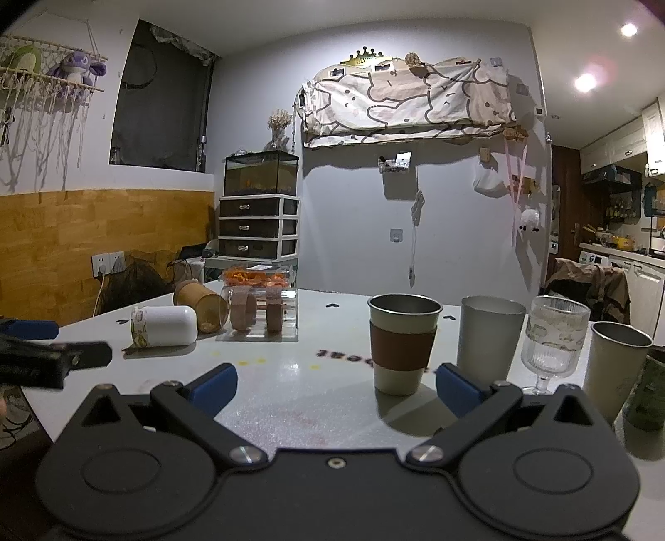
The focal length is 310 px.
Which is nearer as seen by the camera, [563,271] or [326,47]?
[563,271]

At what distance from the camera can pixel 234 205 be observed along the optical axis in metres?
1.296

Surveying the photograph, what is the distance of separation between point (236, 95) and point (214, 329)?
152.9 centimetres

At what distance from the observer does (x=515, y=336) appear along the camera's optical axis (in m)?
0.279

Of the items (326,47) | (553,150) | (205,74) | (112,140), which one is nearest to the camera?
(112,140)

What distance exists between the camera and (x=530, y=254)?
43.45 inches

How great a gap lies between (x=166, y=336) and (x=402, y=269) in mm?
1073

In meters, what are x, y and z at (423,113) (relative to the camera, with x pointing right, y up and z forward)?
(0.351, 0.732, 1.110)

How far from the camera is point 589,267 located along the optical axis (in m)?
0.991

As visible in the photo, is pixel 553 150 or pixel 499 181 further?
pixel 553 150

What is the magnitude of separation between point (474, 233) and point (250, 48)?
1597 mm

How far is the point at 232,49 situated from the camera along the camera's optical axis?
1.334 m

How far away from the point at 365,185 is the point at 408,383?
1.123m

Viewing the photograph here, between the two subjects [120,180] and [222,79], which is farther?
[222,79]

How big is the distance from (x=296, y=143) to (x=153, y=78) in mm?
869

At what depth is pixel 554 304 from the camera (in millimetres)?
286

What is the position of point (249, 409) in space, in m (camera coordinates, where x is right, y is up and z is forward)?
(-0.093, -0.125, 0.297)

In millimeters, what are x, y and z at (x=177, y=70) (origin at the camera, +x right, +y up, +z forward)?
(-886, 1200, 1207)

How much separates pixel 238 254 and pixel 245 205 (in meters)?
0.218

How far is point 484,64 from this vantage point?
3.182 ft

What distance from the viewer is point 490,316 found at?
27.9 centimetres

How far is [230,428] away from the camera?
10.28 inches

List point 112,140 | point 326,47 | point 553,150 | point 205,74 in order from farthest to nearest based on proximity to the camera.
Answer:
point 553,150
point 205,74
point 326,47
point 112,140
